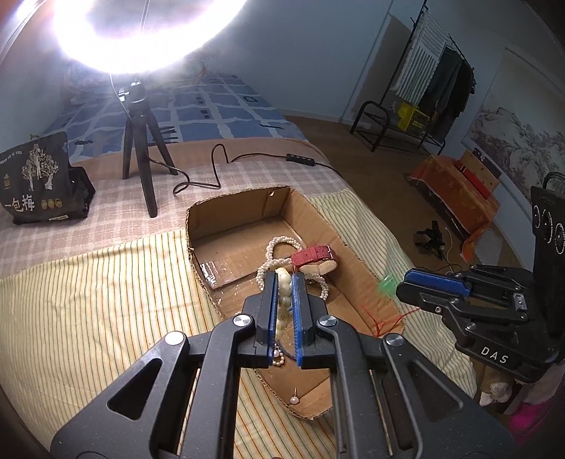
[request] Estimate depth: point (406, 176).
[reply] 1.55 m
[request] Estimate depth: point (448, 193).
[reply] 1.19 m
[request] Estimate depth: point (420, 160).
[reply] 2.02 m
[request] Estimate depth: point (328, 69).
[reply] 1.47 m
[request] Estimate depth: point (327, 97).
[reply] 1.71 m
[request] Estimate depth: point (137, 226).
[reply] 0.27 m
